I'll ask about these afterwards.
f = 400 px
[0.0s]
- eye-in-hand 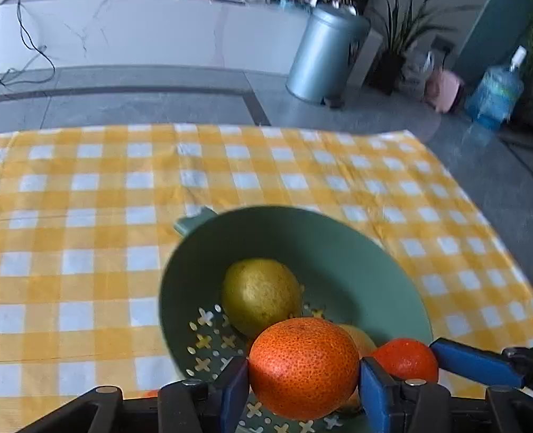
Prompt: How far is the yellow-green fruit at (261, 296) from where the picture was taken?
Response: The depth is 27.9 centimetres.

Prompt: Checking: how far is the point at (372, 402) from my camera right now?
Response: I'd estimate 10.8 centimetres.

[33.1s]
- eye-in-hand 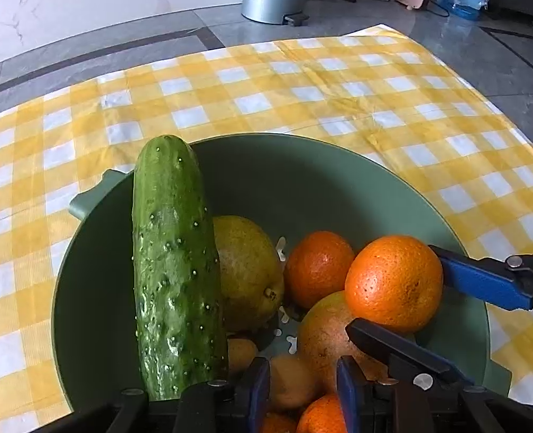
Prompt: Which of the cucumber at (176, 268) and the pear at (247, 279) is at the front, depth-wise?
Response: Looks like the cucumber.

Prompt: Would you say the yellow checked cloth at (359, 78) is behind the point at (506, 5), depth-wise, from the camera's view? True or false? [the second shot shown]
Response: False

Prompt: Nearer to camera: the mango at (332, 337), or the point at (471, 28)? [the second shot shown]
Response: The mango at (332, 337), it seems.

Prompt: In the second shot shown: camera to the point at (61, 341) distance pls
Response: Maybe 13.8 centimetres.

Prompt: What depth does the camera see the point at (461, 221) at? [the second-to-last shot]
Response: 52.8 centimetres.

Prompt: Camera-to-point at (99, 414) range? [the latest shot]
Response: It's roughly 8.2 centimetres from the lens.

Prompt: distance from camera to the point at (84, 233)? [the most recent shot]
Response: The point at (84, 233) sits about 17.0 centimetres away.

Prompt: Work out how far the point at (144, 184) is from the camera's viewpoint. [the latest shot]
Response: The depth is 16.8 centimetres.

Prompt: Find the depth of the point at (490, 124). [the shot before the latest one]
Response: Depth: 218.3 centimetres.

